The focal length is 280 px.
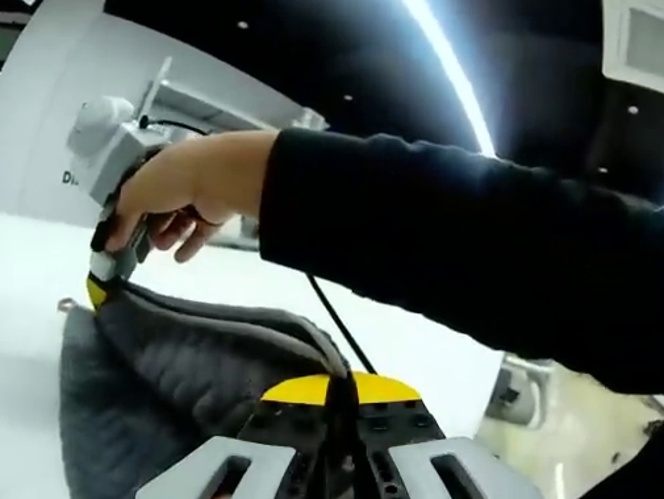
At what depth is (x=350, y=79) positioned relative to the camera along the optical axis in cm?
282.9

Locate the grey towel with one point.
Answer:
(174, 382)

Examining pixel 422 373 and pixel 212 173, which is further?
pixel 422 373

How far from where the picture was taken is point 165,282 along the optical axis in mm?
486

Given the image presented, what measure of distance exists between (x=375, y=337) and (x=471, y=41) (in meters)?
2.618

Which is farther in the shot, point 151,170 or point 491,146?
point 491,146

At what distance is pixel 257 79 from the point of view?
2.854 m

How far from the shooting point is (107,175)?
0.155 m

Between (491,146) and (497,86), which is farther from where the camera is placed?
(491,146)

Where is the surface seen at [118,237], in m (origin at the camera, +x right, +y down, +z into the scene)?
(-0.169, -0.009, 0.174)

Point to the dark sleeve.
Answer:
(502,250)

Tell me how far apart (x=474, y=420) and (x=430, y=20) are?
2207 millimetres

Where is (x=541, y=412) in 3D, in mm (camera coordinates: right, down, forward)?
(681, 535, 602)

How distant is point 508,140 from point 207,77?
3.949 m

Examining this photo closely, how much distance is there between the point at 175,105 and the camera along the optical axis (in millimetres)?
2077

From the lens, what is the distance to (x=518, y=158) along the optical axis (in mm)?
3559

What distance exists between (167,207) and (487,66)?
2.993m

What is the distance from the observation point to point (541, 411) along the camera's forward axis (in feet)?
1.973

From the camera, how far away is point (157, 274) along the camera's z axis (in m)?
0.523
